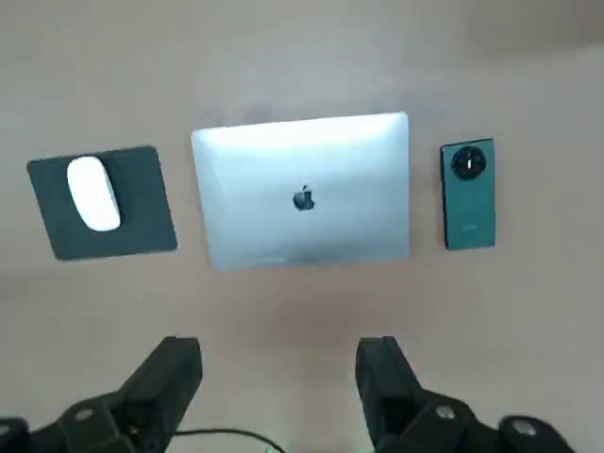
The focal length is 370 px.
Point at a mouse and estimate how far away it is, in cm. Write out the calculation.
Pixel: (91, 188)
Edges: (80, 156), (105, 232)
Span in the image = sqrt((105 - 80)^2 + (232 - 156)^2) = 80 px
Physical span ≈ 11.6 cm
Distance = focal length * physical span / span in the image = 370 * 11.6 / 80 = 53.6 cm
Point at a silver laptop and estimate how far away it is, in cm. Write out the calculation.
Pixel: (313, 191)
Edges: (201, 200), (409, 185)
Span in the image = sqrt((409 - 201)^2 + (200 - 185)^2) = 209 px
Physical span ≈ 30.7 cm
Distance = focal length * physical span / span in the image = 370 * 30.7 / 209 = 54.3 cm
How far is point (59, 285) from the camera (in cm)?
60.3
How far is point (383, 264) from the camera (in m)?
0.57
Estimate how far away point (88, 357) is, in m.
0.64
